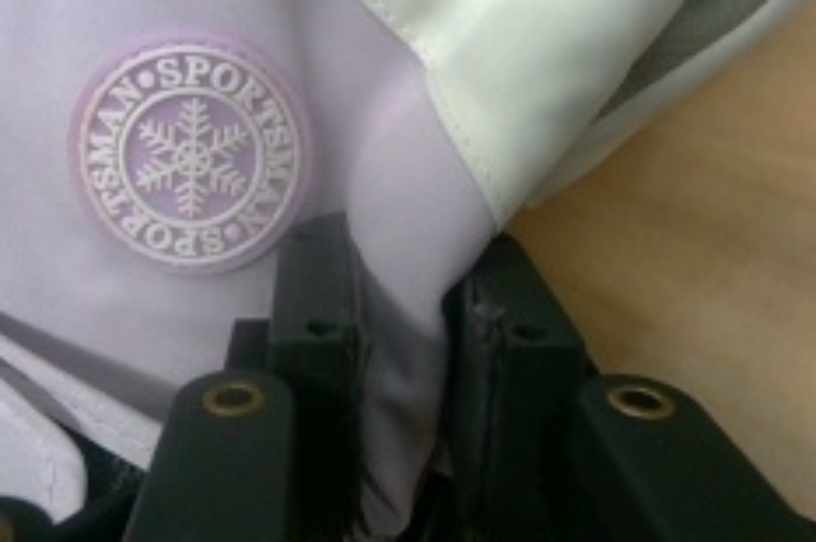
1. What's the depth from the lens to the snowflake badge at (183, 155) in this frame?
roughly 90 millimetres
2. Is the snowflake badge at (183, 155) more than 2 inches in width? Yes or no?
no
